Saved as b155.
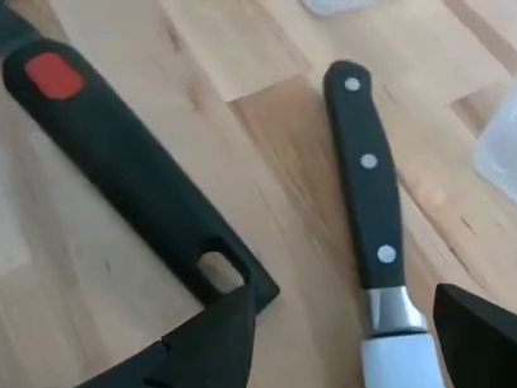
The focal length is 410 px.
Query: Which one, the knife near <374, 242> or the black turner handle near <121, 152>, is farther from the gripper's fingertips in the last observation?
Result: the black turner handle
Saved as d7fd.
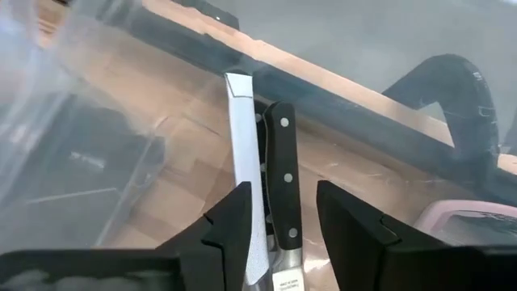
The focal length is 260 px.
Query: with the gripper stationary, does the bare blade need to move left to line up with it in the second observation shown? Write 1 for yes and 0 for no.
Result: 0
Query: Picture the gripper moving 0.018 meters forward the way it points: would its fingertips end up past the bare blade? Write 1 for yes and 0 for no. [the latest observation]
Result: 0
